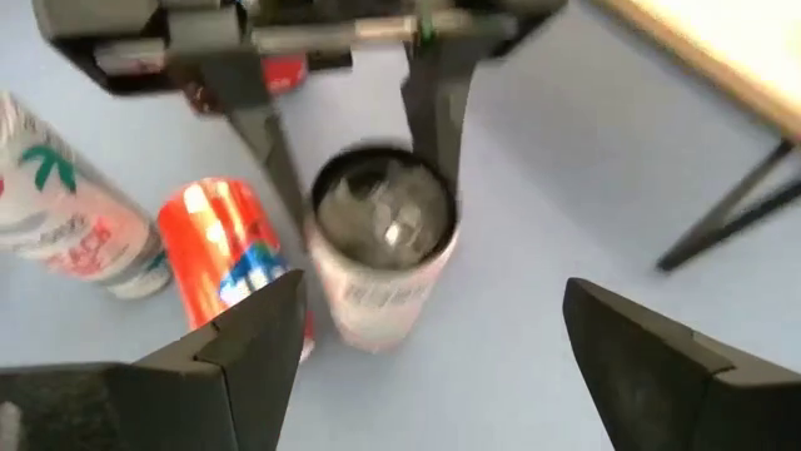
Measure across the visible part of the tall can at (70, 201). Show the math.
Physical span: about 5.4 cm
Endpoints: (22, 256), (98, 172)
Span in pixels = sqrt((98 - 22)^2 + (256 - 172)^2) = 113 px
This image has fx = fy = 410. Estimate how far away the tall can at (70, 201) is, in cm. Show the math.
Depth = focal length * physical span / span in pixels = 410 * 5.4 / 113 = 19.6 cm
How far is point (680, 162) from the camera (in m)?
0.345
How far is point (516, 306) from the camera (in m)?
0.285
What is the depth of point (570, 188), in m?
0.331
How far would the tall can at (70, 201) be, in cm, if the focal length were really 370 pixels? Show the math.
Depth = focal length * physical span / span in pixels = 370 * 5.4 / 113 = 17.7 cm
